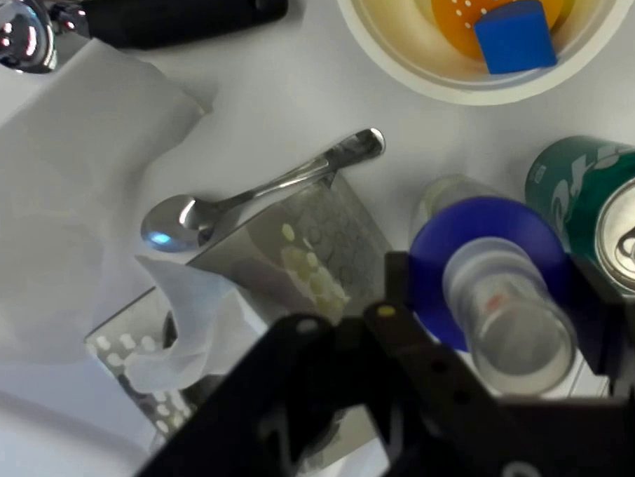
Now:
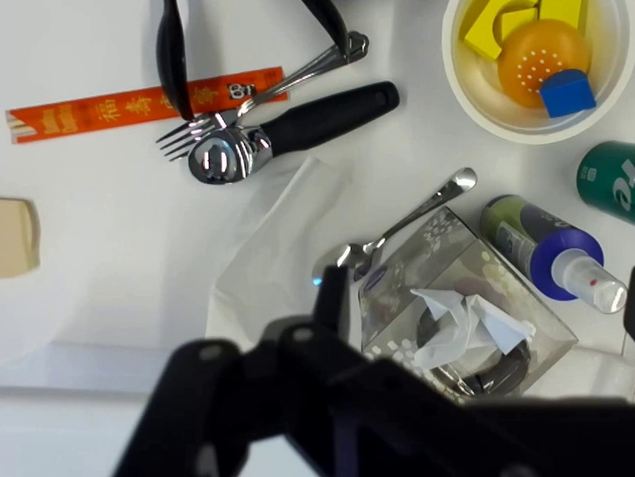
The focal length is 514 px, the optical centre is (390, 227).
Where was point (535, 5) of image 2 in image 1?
out of view
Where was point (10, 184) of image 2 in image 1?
out of view
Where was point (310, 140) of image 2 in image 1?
[143, 37]
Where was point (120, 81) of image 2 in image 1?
out of view
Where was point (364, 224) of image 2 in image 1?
[221, 174]
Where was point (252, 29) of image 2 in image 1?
out of view
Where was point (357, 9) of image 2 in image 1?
out of view
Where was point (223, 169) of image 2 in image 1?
[30, 51]
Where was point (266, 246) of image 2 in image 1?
[48, 166]
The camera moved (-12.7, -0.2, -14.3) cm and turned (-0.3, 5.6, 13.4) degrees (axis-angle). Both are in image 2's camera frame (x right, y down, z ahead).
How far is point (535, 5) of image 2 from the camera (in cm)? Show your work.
In image 1: out of view, so can't triangulate
Depth ~ 40.8 cm
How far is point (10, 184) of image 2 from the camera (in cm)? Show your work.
In image 1: out of view, so can't triangulate
Depth ~ 43.4 cm
